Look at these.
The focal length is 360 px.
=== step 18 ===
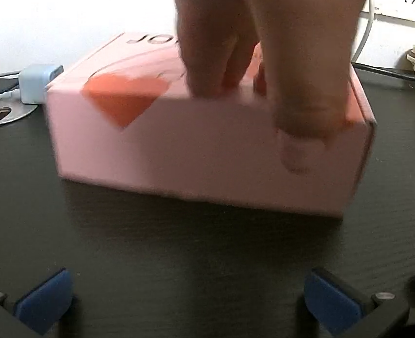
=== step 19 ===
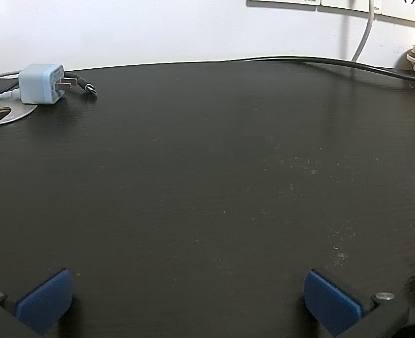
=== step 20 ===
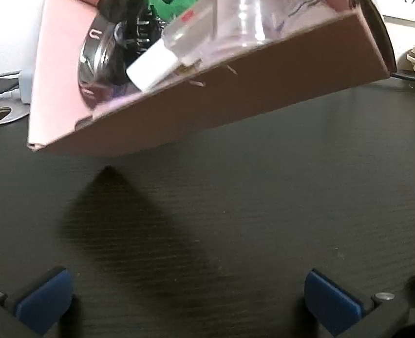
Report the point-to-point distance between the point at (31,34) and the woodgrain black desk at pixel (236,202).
313 mm.
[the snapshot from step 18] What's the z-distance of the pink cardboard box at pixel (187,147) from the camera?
186 mm.
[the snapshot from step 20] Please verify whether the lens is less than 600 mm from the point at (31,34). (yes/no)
Yes.
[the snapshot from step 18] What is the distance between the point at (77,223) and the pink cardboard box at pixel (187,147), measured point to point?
71 mm.
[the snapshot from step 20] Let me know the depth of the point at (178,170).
224 mm.
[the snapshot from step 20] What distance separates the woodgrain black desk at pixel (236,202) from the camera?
203 mm.
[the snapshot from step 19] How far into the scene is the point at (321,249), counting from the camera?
175 mm.
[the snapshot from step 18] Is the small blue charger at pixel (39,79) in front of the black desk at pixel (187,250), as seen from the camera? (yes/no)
No.
